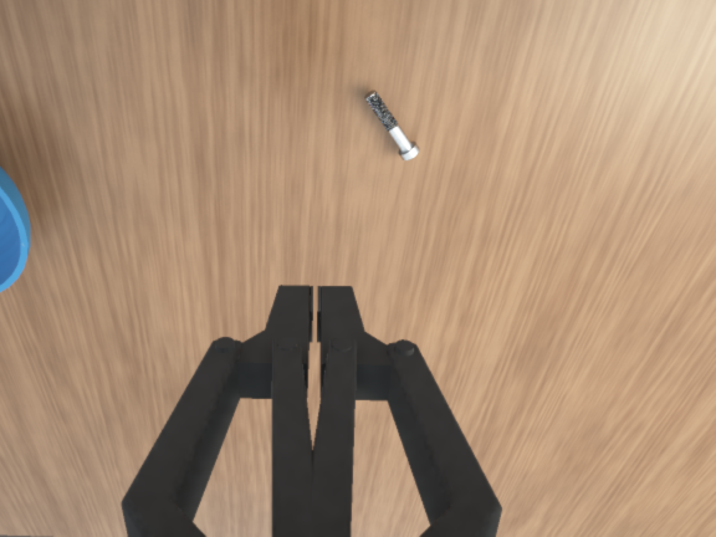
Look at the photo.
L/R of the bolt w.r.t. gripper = Right
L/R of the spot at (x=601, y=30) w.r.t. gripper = Right
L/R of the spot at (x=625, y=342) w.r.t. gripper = Right
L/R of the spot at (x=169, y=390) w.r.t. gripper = Left
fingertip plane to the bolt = 9 centimetres
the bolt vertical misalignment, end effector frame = 4 centimetres up
